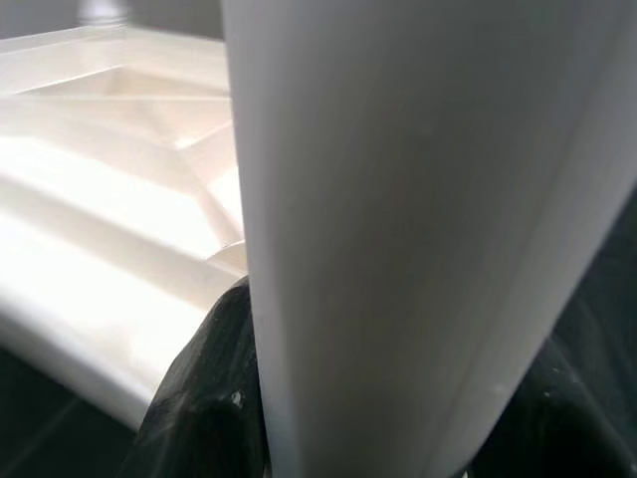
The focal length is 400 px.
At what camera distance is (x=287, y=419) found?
6.1 centimetres

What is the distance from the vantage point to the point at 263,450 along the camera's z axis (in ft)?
0.21

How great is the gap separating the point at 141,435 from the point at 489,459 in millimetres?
52

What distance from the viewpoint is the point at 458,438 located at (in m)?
0.06

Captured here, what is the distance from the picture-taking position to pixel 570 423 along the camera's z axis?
0.179ft

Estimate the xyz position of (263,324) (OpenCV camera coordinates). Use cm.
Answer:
(-0.8, 1.4, 6.0)

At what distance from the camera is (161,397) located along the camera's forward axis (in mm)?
59

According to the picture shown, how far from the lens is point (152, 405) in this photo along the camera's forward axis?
0.06 meters

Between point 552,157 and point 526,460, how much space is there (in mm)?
43

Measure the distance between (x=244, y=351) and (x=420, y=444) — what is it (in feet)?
0.09

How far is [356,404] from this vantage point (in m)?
0.06

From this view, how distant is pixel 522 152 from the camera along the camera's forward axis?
45 mm

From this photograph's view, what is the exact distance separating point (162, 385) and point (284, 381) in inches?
0.74

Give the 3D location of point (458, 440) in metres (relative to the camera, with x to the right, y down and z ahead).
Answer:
(0.020, 0.030, 0.058)

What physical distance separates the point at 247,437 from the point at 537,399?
42 mm

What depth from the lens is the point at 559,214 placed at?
2.01 inches

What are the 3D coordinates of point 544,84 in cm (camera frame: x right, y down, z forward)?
(2.4, -1.6, 4.2)
